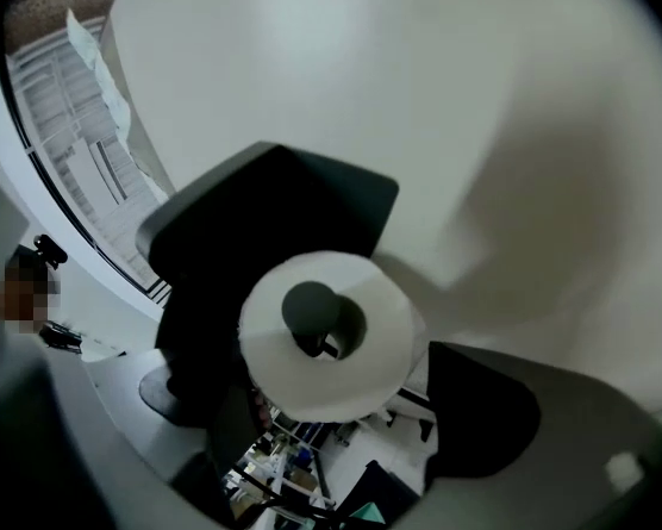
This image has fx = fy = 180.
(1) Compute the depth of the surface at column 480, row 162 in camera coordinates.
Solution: ~68 mm
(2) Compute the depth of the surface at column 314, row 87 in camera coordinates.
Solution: ~73 mm
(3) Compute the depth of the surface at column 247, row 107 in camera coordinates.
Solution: ~95 mm
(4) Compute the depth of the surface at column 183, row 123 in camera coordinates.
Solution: ~128 mm
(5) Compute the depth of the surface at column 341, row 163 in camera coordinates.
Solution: ~111 mm
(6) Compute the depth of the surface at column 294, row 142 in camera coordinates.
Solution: ~110 mm
